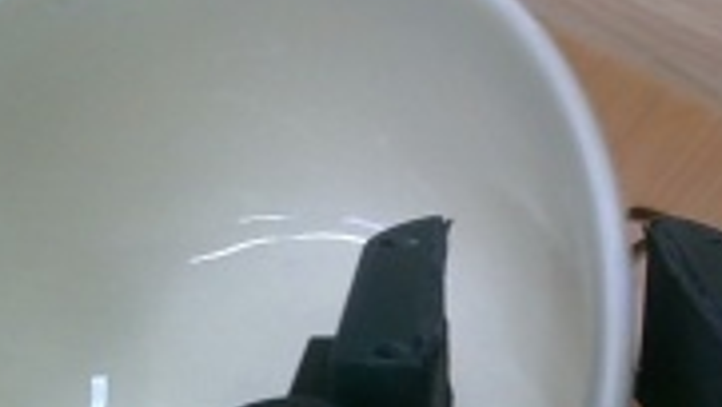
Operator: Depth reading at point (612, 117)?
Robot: 15.5 centimeters.
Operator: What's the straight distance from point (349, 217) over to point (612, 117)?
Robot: 5.4 centimeters.
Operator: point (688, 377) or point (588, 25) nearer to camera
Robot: Point (688, 377).
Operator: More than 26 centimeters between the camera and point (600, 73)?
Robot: No.
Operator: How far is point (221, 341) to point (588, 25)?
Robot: 9.6 centimeters.
